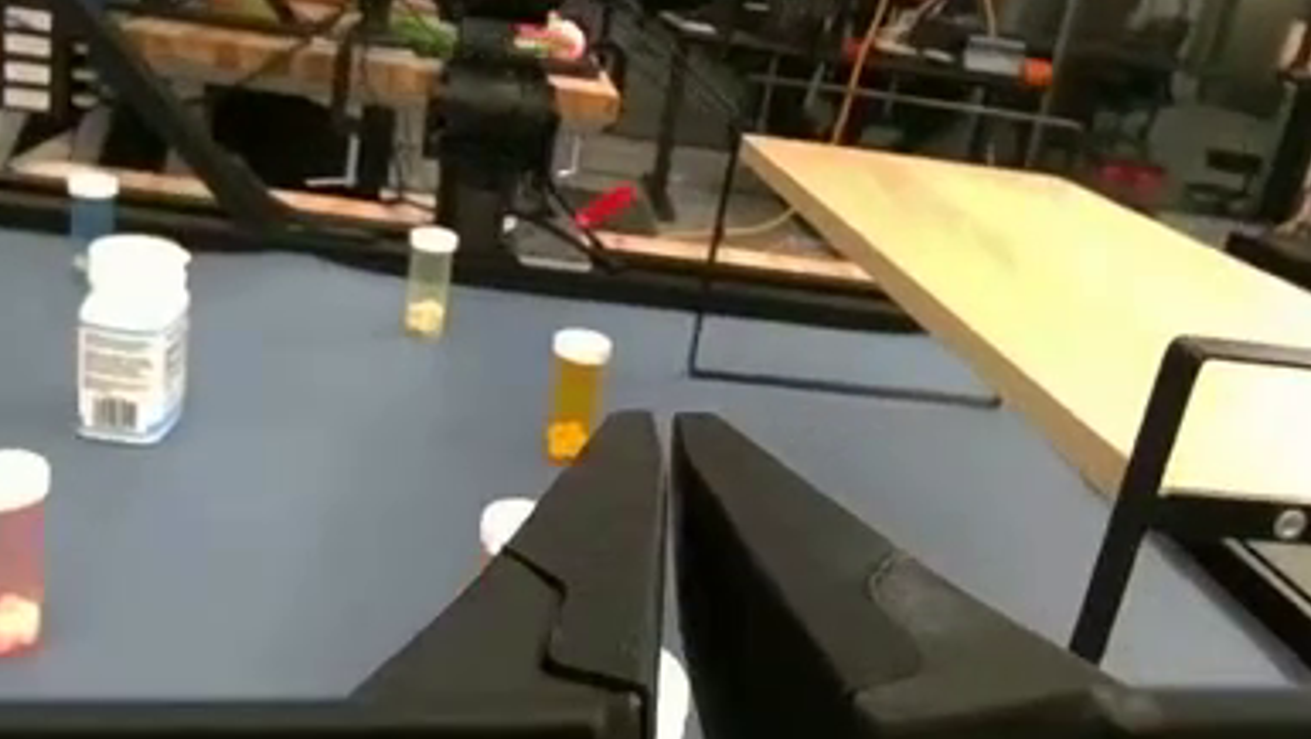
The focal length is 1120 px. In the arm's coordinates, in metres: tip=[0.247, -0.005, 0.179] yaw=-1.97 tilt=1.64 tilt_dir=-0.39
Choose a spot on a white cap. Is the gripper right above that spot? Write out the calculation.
White cap: pixel (1, 478)
Where the gripper would land: below the image
Offset right in the image: about -0.166 m
Offset up in the image: about 0.209 m
Image right, in the arm's axes = (cos(yaw), sin(yaw)) = (cos(-1.97), sin(-1.97)) = (-0.389, -0.921)
Image up, in the arm's axes = (-sin(yaw), cos(yaw)) = (0.921, -0.389)
Move = offset right * image right + offset up * image up = -0.166 * (-0.389, -0.921) + 0.209 * (0.921, -0.389) = (0.257, 0.072) m
New position = tip + move = (0.247, -0.005) + (0.257, 0.072) = (0.504, 0.067) m
Length of the move = sqrt(0.257^2 + 0.072^2) = 0.267 m
Lined up (within 0.02 m)? 0.267 >= 0.02, so no
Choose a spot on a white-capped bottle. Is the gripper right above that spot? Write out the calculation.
White-capped bottle: pixel (131, 338)
Where the gripper would land: below the image
Offset right in the image: about -0.182 m
Offset up in the image: about 0.353 m
Image right, in the arm's axes = (cos(yaw), sin(yaw)) = (cos(-1.97), sin(-1.97)) = (-0.389, -0.921)
Image up, in the arm's axes = (-sin(yaw), cos(yaw)) = (0.921, -0.389)
Move = offset right * image right + offset up * image up = -0.182 * (-0.389, -0.921) + 0.353 * (0.921, -0.389) = (0.396, 0.030) m
New position = tip + move = (0.247, -0.005) + (0.396, 0.030) = (0.643, 0.025) m
Length of the move = sqrt(0.396^2 + 0.030^2) = 0.397 m
Lined up (within 0.02 m)? 0.397 >= 0.02, so no
